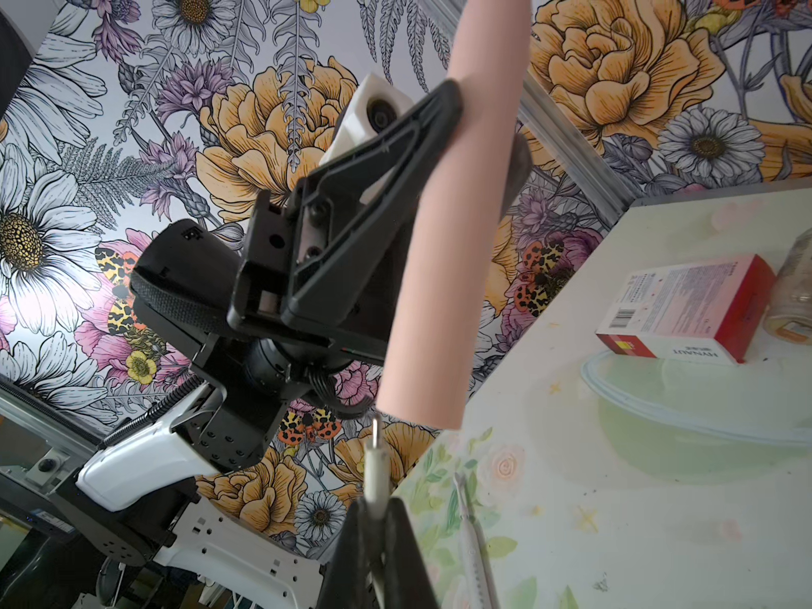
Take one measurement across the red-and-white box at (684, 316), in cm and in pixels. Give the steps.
True span ~ 10.4 cm
Edge pixels: (681, 359), (689, 263)
Apparent span = sqrt((689 - 681)**2 + (359 - 263)**2) = 96 px
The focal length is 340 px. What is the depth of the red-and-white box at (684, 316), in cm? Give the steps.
Depth = focal length * true span / apparent span = 340 * 10.4 / 96 = 36.8 cm
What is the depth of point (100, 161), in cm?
60.4
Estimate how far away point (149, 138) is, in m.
0.60
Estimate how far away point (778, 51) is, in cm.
34.7
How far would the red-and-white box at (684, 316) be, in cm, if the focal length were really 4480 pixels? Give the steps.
Depth = focal length * true span / apparent span = 4480 * 10.4 / 96 = 485.3 cm
